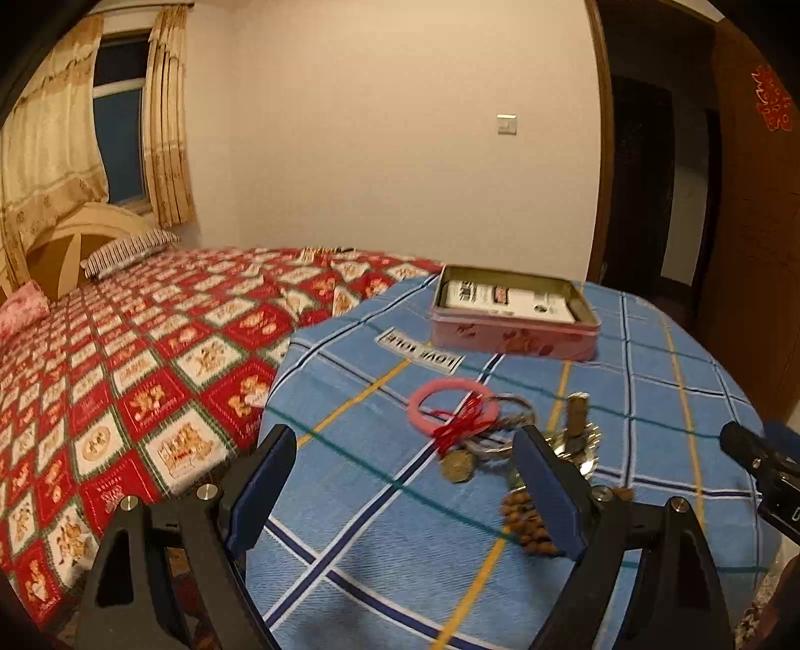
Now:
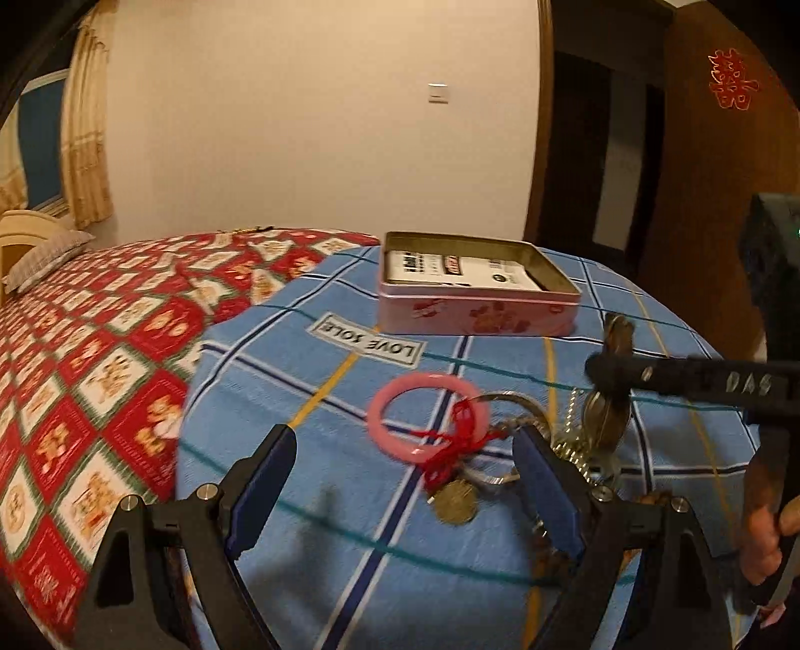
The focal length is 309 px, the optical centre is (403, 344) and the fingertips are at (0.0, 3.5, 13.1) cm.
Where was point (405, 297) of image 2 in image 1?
[448, 321]
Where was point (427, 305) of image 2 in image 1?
[467, 327]
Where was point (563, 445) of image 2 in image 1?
[550, 438]
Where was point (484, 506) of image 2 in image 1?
[479, 474]
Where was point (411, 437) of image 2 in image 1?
[437, 420]
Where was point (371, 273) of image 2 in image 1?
[431, 298]
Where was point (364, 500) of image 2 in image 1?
[393, 454]
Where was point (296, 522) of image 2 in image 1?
[342, 460]
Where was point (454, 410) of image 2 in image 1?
[468, 403]
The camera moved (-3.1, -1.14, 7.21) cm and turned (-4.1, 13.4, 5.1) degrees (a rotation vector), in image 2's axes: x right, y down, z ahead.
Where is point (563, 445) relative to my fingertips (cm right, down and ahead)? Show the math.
Match in image 1: (550, 438)
Lens distortion: significant, but it mostly cancels in the depth
Without the rotation = (550, 438) rotated by (4.1, -13.4, -5.1) degrees = (473, 399)
Parallax in x = 473 - 563 = -90 px
Pixels from centre = 473 - 403 = 70 px
Depth = (focal length * move right - pixels from centre * move ahead) / parallax = (309 * (-3.1) - 70 * 7.21) / (-90) = (-957.9 - 504.7) / (-90) = -1462.6 / (-90) = 16.3 cm
Right of the camera: about 9.8 cm
Down from the camera: about 6.1 cm
Offset = (right, down, depth) - fingertips = (9.8, 6.1, 16.3) - (0.0, 3.5, 13.1) = (9.8, 2.6, 3.2) cm
Would the fingertips close on that exact spot? no
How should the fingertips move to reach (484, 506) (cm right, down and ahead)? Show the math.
Match in image 1: (479, 474)
Lens distortion: significant, but it mostly cancels in the depth
Without the rotation = (479, 474) rotated by (4.1, -13.4, -5.1) degrees = (414, 441)
Parallax in x = 414 - 484 = -70 px
Pixels from centre = 414 - 403 = 11 px
Depth = (focal length * move right - pixels from centre * move ahead) / parallax = (309 * (-3.1) - 11 * 7.21) / (-70) = (-957.9 - 79.31) / (-70) = -1037.21 / (-70) = 14.8 cm
Right of the camera: about 4.5 cm
Down from the camera: about 8.8 cm
Offset = (right, down, depth) - fingertips = (4.5, 8.8, 14.8) - (0.0, 3.5, 13.1) = (4.5, 5.3, 1.7) cm
Would the fingertips close on that exact spot? no
